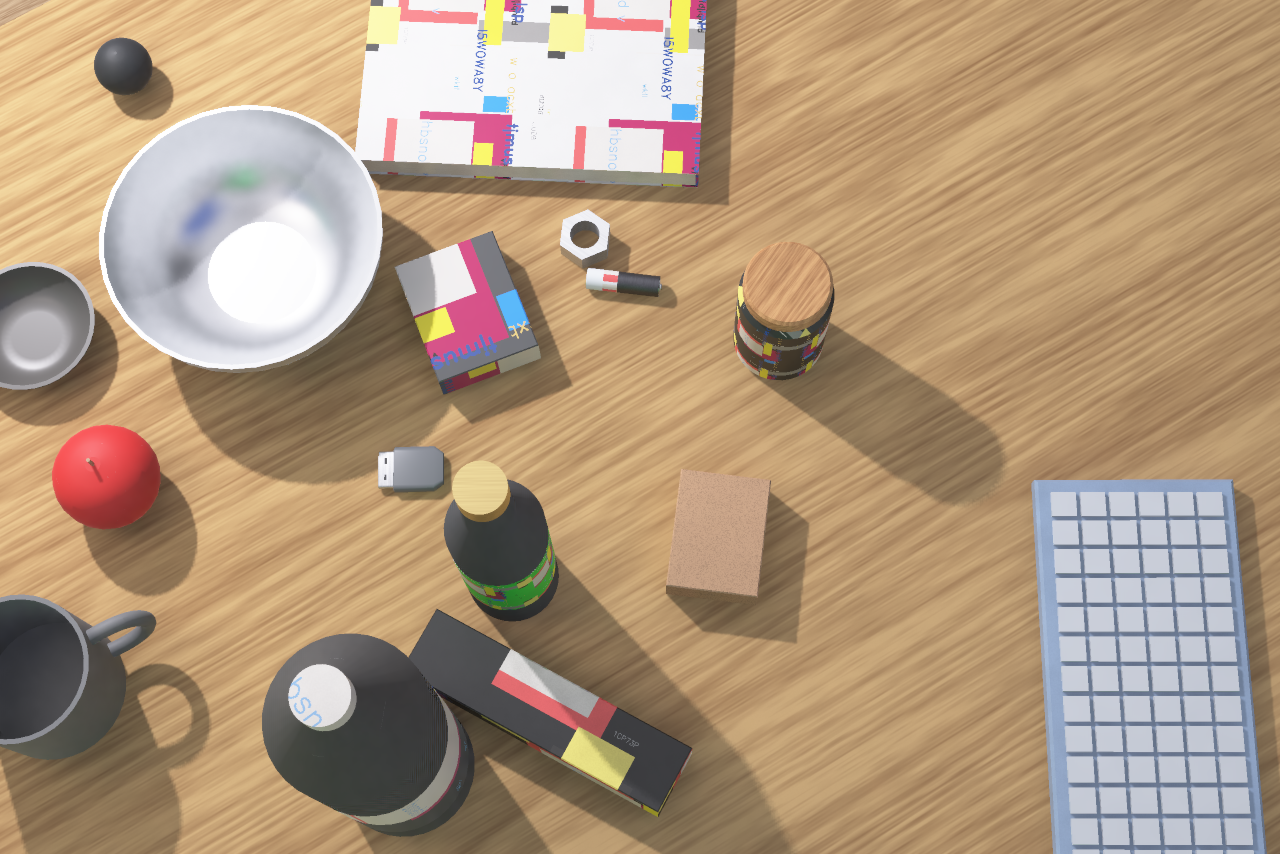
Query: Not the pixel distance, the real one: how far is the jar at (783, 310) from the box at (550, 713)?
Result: Looks like 0.9 feet.
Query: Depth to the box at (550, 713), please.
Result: That's 3.8 feet.
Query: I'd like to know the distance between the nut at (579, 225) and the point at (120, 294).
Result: 1.0 feet
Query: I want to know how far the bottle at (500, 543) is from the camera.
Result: 3.5 feet from the camera.
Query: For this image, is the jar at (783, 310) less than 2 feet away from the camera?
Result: No.
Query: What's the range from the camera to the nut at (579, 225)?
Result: Roughly 4.2 feet from the viewpoint.
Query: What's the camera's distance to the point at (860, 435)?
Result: Close to 4.1 feet.
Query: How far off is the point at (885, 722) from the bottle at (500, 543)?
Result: roughly 1.0 feet
